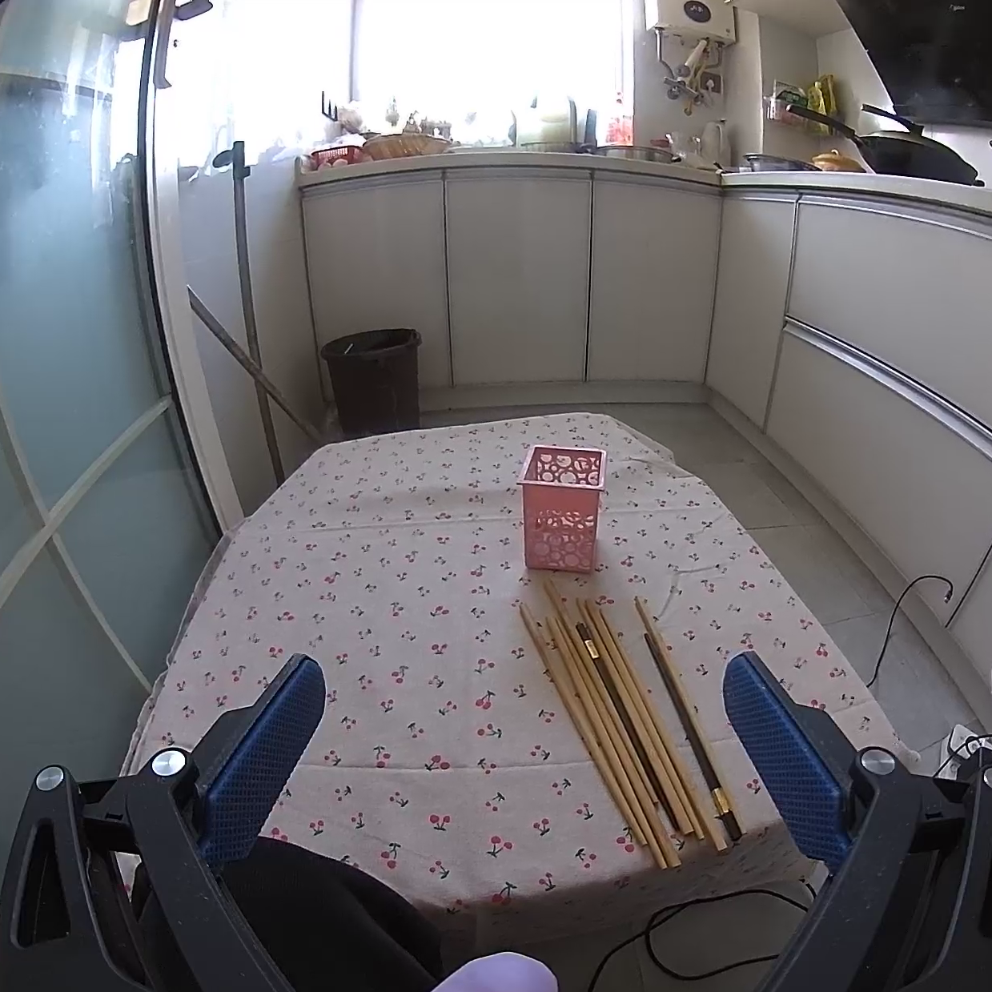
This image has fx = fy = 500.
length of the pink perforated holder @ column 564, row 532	4.8 inches
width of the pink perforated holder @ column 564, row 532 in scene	2.7 inches
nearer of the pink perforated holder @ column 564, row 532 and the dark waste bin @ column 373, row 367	the pink perforated holder
